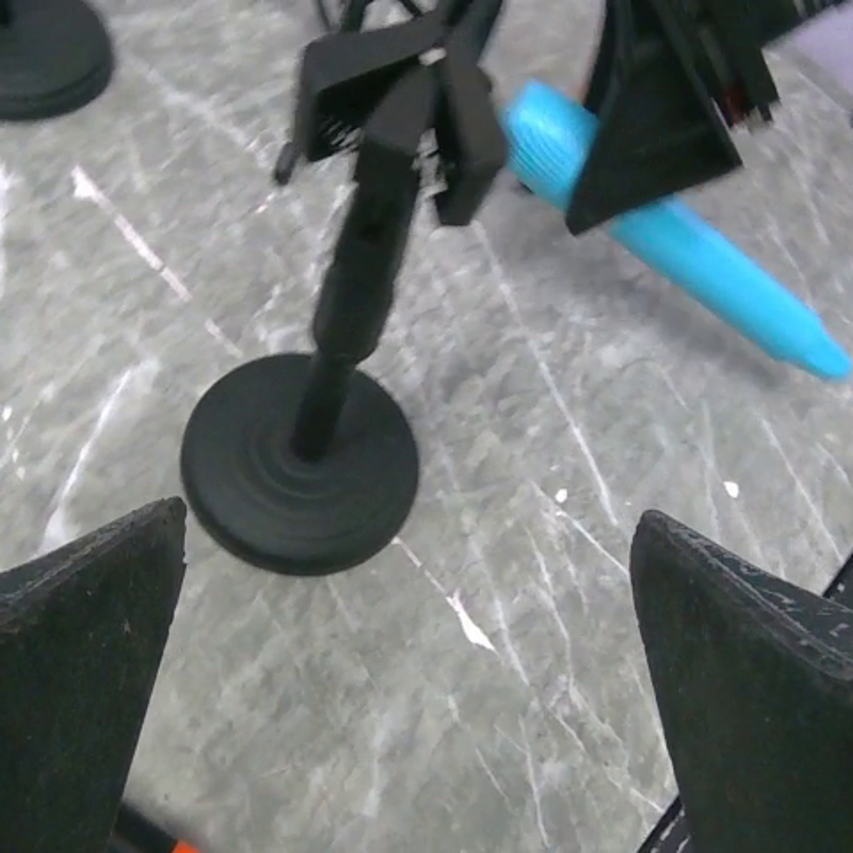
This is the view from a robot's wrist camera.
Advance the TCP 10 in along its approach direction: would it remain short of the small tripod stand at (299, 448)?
no
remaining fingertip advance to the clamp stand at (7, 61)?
That'd be 323 mm.
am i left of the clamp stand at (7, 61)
no
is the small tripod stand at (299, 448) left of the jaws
yes
